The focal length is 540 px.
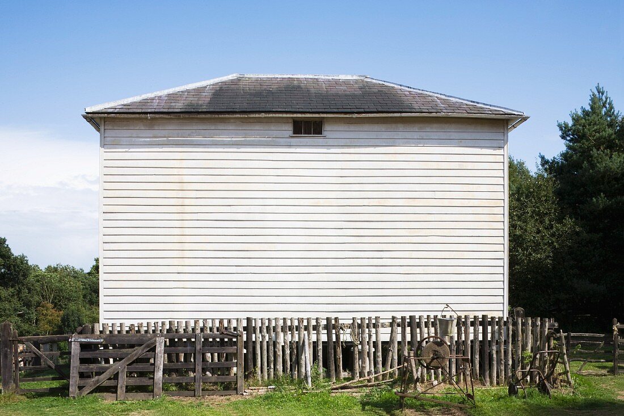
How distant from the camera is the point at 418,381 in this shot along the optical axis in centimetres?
1094

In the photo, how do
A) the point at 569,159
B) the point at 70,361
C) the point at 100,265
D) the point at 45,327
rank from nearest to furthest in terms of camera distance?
the point at 70,361 < the point at 100,265 < the point at 569,159 < the point at 45,327

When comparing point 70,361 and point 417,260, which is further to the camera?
point 417,260

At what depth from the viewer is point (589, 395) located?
1061 cm

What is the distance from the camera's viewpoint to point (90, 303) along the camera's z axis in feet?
198

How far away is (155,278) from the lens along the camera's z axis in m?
13.7

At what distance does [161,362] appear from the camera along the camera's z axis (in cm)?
1103

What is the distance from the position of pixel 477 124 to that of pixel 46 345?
1396 centimetres

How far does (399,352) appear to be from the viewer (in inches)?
542

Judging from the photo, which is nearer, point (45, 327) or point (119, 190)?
point (119, 190)

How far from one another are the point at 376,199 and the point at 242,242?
369cm

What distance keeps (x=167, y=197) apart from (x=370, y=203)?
531 centimetres

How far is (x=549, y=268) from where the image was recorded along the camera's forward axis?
2923cm

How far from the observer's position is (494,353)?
1184cm

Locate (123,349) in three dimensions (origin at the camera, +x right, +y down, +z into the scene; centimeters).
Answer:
(-398, 299, 1134)

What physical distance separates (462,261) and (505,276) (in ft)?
4.01

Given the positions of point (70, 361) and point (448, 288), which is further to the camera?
point (448, 288)

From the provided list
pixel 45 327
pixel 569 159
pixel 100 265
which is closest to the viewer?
pixel 100 265

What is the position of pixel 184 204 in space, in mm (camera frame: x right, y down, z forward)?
(-3325, -88, 13938)

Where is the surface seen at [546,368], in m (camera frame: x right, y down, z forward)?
(4.75, 3.24, 10.85)

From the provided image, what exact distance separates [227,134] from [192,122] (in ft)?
3.18

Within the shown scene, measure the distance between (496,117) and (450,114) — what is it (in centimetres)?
122

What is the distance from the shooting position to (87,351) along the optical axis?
11234 millimetres
